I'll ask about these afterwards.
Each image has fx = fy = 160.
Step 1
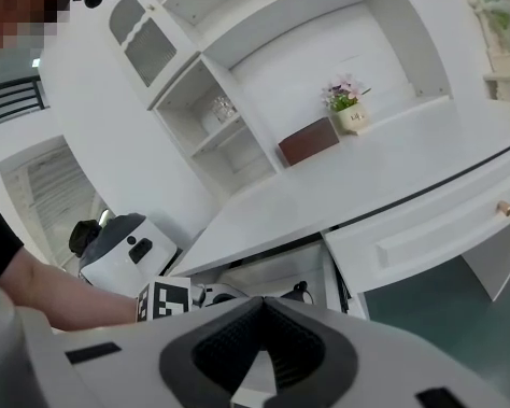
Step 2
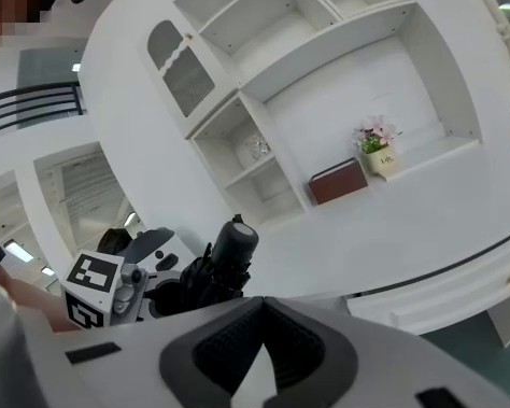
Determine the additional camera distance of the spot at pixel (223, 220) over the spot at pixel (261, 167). approx. 38.5 centimetres
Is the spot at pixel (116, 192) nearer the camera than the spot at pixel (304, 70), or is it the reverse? the spot at pixel (304, 70)
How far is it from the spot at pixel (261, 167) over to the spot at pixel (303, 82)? approx. 42.9 centimetres
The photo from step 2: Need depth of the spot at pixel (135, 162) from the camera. approx. 125.9 centimetres
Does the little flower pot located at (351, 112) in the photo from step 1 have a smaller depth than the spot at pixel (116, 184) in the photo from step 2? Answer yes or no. yes
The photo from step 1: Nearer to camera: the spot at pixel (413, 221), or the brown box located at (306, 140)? the spot at pixel (413, 221)
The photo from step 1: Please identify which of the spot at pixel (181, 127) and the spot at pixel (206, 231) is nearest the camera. the spot at pixel (206, 231)
